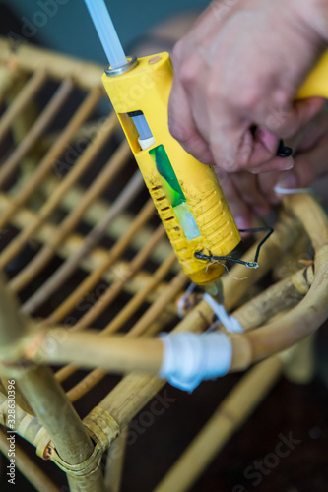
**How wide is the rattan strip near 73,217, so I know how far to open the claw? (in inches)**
0.4 inches

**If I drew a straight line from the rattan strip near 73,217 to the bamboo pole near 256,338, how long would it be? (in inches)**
14.0 inches

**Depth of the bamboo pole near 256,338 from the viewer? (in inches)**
19.1 inches

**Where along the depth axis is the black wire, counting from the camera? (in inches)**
23.2 inches

